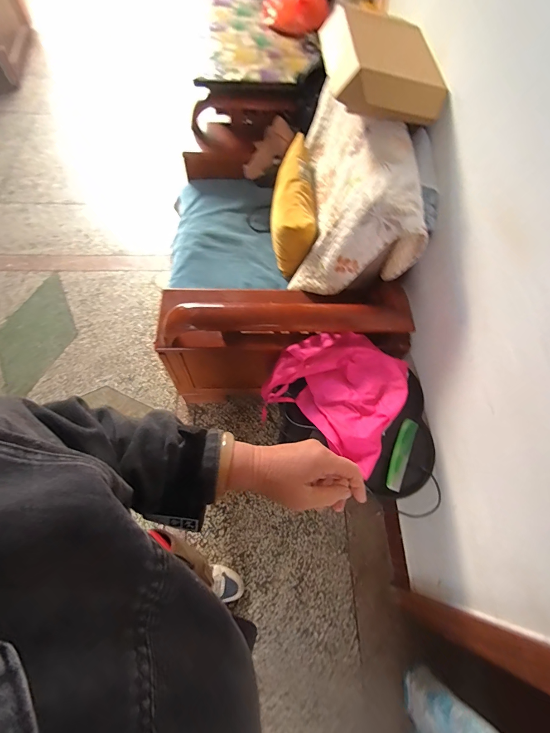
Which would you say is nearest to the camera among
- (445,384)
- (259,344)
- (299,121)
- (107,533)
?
(107,533)

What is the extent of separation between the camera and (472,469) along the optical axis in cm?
84.1

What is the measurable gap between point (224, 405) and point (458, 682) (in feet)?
4.303

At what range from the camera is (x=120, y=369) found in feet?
5.553

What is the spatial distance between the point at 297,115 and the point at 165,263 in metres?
1.010

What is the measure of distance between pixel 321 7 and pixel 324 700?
286.9cm

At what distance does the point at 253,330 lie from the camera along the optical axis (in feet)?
3.446

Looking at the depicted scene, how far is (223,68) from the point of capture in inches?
60.41

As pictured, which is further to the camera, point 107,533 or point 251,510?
point 251,510

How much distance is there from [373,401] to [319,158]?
102.3cm

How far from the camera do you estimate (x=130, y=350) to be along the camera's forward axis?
1732 mm

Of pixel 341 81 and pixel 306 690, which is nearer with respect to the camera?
pixel 341 81

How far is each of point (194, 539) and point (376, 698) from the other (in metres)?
0.835

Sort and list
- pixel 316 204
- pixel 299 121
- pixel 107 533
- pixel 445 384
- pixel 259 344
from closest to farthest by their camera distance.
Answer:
1. pixel 107 533
2. pixel 445 384
3. pixel 259 344
4. pixel 316 204
5. pixel 299 121

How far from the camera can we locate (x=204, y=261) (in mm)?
1430

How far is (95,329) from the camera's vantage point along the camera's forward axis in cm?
180.7

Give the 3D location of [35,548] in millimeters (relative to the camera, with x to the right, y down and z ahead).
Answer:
(-103, 78, 147)

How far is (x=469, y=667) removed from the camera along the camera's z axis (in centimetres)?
114.4

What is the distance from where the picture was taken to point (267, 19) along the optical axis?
1657mm

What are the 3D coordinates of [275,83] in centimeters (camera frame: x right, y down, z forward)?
(0.3, -122.9, 148.8)

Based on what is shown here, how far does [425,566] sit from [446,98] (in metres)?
1.376

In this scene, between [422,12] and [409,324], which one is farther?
[422,12]

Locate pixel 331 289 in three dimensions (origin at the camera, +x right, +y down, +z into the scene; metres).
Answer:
(0.187, -0.254, 1.133)
